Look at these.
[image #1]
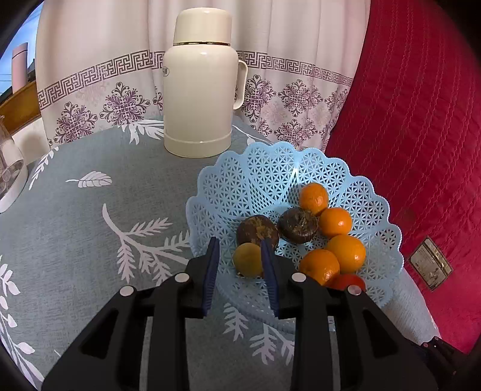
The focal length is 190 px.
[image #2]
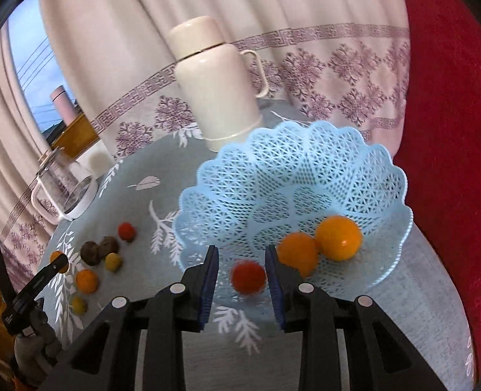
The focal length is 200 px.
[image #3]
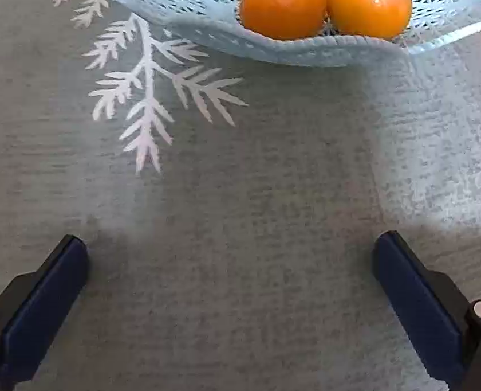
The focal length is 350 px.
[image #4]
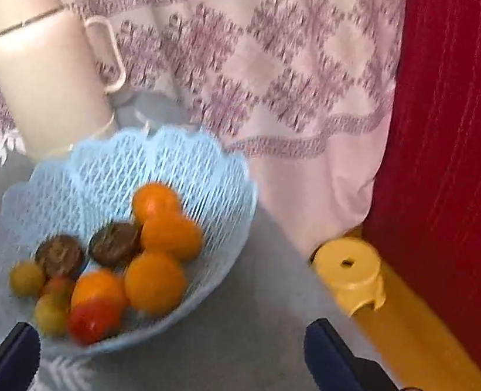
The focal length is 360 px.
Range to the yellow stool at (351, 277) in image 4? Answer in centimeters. 95.1
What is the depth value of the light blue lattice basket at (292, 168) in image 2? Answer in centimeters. 23.9
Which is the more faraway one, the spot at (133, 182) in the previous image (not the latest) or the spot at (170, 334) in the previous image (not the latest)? spot at (133, 182) in the previous image (not the latest)
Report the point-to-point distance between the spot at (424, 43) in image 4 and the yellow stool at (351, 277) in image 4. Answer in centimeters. 66.4
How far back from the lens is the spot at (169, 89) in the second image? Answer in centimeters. 46.9
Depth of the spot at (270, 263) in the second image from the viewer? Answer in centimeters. 10.4
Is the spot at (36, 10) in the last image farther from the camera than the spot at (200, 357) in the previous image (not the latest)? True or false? True
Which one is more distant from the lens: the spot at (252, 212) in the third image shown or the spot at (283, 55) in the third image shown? spot at (252, 212) in the third image shown
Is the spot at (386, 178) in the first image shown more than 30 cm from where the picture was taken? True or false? True
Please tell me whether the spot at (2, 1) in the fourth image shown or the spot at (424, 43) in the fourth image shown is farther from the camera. spot at (424, 43) in the fourth image shown
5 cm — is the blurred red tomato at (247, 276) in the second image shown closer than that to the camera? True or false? False
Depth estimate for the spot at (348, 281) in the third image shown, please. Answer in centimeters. 10.7
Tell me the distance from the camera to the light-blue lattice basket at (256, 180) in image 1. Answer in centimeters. 22.3
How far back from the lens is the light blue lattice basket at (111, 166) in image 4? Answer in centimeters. 30.7
